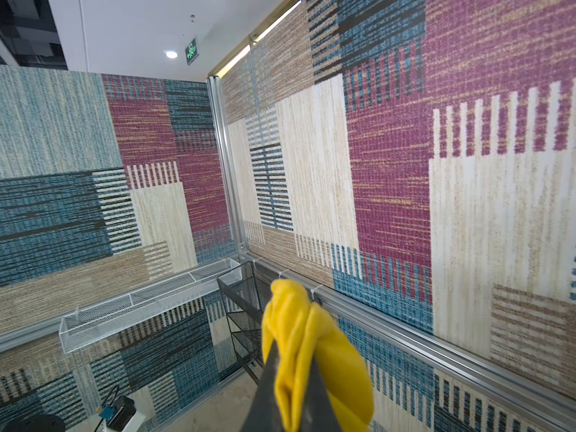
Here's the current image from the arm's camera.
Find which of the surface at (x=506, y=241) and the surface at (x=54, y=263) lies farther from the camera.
The surface at (x=54, y=263)
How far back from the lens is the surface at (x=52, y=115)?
~0.561 meters
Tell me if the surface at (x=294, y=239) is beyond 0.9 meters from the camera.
No
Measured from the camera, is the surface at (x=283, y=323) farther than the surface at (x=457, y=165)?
No
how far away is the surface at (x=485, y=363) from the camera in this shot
~0.338 meters
